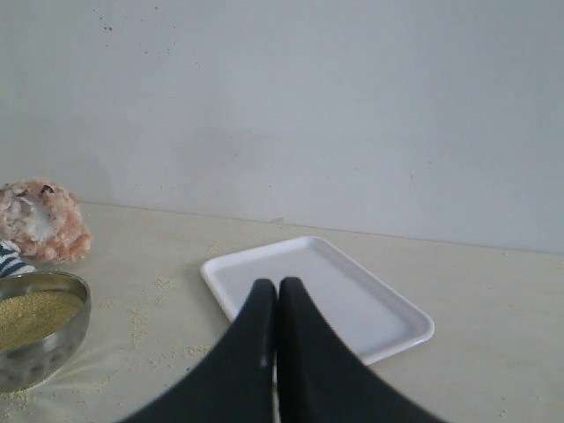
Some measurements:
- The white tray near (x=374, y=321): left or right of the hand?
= right
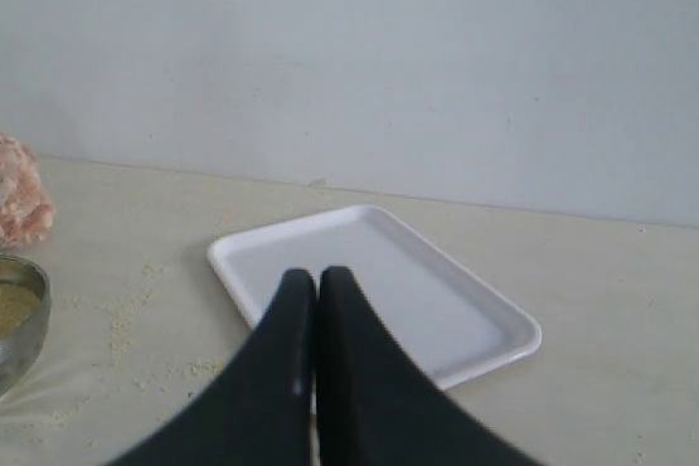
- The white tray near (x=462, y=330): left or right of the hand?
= right
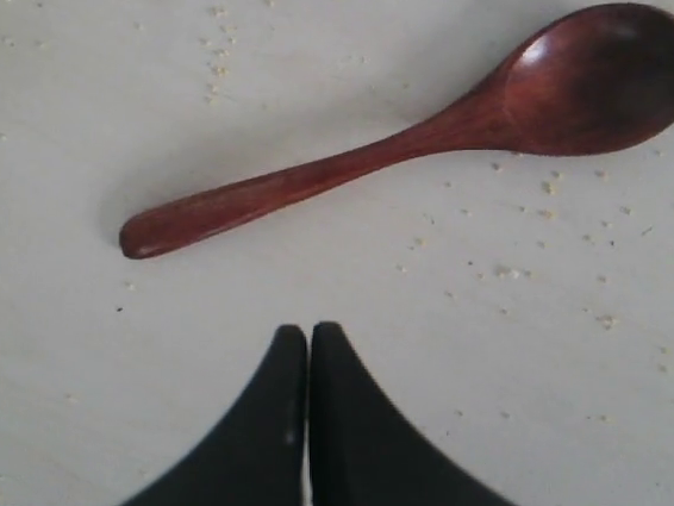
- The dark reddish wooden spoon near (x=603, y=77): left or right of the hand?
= right
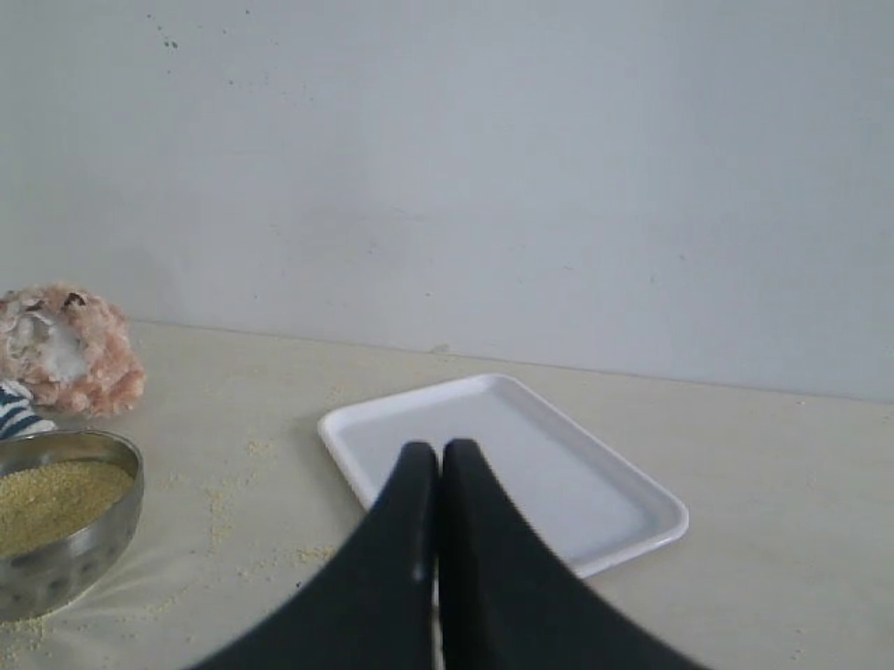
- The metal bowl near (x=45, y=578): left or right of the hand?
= left
